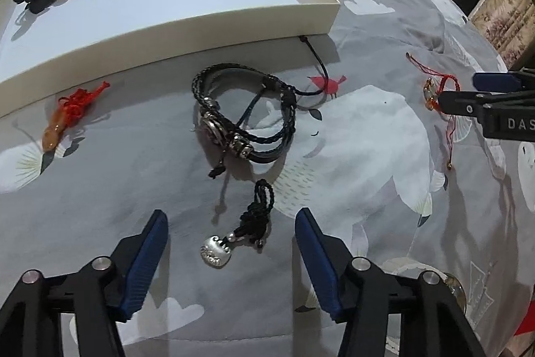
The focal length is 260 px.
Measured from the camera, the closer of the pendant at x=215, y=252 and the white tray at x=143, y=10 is the pendant.
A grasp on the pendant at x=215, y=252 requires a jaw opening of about 1.5 centimeters.
